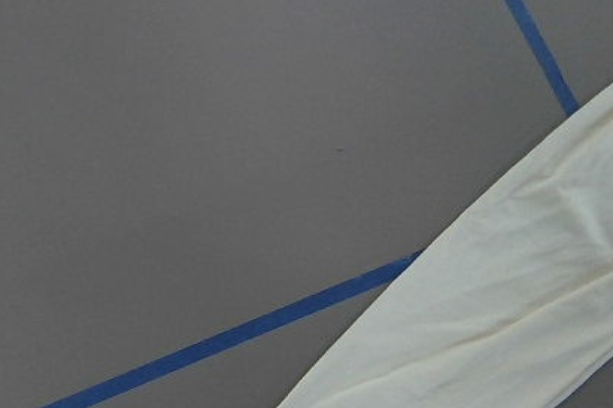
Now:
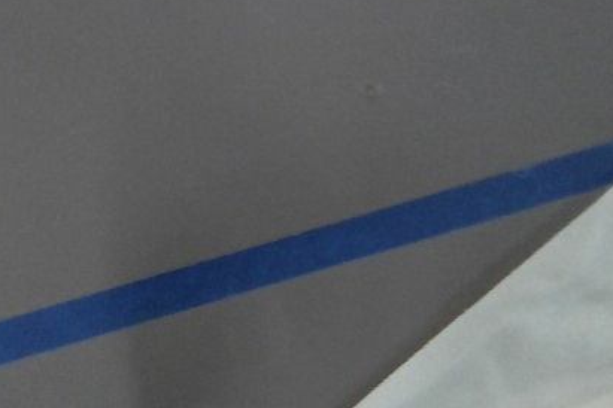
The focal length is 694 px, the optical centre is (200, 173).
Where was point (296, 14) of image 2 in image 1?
[258, 224]
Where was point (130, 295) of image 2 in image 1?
[204, 345]
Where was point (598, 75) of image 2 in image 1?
[384, 234]
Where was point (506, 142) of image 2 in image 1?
[349, 266]
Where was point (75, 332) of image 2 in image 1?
[184, 363]
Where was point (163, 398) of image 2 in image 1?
[222, 386]
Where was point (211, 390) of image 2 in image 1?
[241, 381]
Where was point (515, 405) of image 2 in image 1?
[366, 375]
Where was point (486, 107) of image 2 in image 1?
[339, 253]
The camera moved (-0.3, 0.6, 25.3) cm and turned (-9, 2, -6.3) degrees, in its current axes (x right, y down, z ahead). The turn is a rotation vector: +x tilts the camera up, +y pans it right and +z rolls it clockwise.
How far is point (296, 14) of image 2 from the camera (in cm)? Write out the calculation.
Same point in image 1: (258, 224)
Lens distortion: small
Without the rotation = (258, 224) rotated by (9, -2, 6.3) degrees = (234, 120)
Parallax in y = 120 - 14 = 106 px
Pixels from centre = 120 - 173 = -53 px
Depth = (focal length × move down - pixels from centre × move ahead) / parallax = (694 × 0.6 - (-53) × 25.3) / 106 = (416.4 - (-1340.9)) / 106 = 1757.3 / 106 = 16.6 cm
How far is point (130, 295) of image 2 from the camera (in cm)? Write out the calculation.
Same point in image 1: (204, 345)
Lens distortion: small
Without the rotation = (204, 345) rotated by (9, -2, 6.3) degrees = (167, 231)
Parallax in y = 231 - 295 = -64 px
Pixels from centre = 231 - 173 = 58 px
Depth = (focal length × move down - pixels from centre × move ahead) / parallax = (694 × 0.6 - 58 × 25.3) / (-64) = (416.4 - 1467.4) / (-64) = -1051 / (-64) = 16.4 cm
